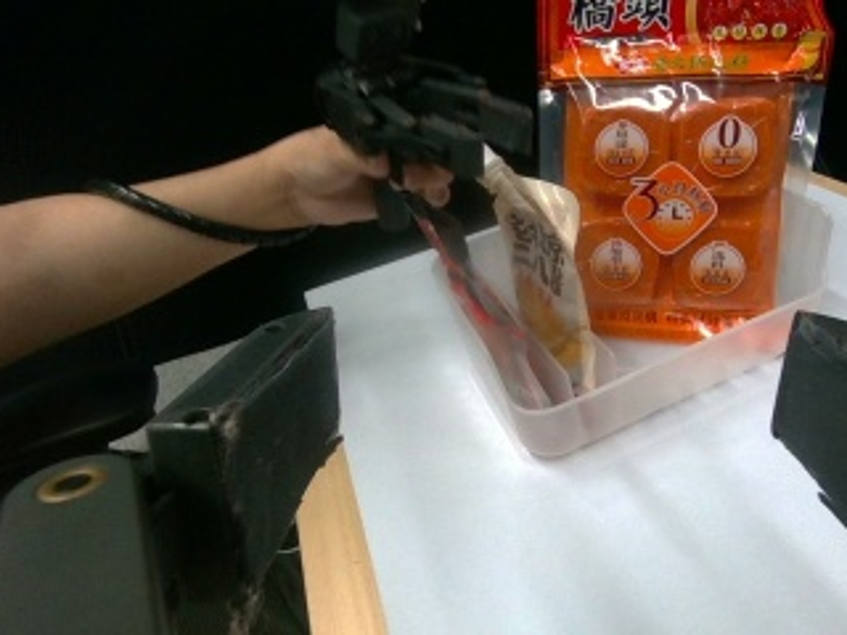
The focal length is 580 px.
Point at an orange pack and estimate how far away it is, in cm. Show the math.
Pixel: (681, 80)
Opposite edges: (543, 170), (805, 170)
Apparent size = 805 - 543 = 262 px
Real size ≈ 17.4 cm
Distance = focal length * real size / apparent size = 580 * 17.4 / 262 = 38.5 cm
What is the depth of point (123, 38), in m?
0.86
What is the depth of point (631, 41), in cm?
37.9
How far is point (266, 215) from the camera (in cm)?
42.3
